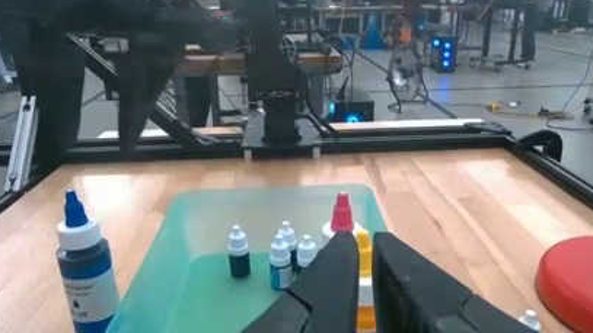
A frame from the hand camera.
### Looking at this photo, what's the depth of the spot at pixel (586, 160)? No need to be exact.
322 centimetres from the camera.

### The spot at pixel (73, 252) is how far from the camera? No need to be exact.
Around 29 centimetres.

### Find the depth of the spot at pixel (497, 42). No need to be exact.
Looks like 438 centimetres.

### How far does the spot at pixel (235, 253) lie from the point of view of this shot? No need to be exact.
The depth is 42 centimetres.

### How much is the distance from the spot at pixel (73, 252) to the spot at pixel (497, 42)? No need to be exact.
About 472 centimetres apart.

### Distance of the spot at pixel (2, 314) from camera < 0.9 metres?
Yes.

